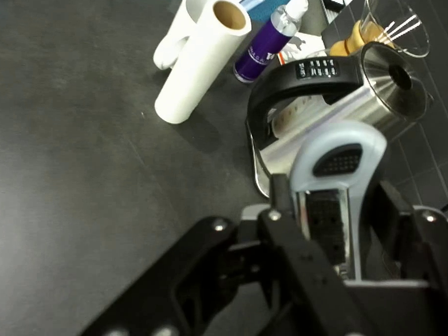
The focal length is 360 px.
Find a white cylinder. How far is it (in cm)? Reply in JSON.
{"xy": [223, 26], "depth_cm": 38.0}
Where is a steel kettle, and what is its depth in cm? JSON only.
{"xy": [362, 87], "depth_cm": 42.4}
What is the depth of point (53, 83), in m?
0.474
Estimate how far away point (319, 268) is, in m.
0.091
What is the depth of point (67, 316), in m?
0.377
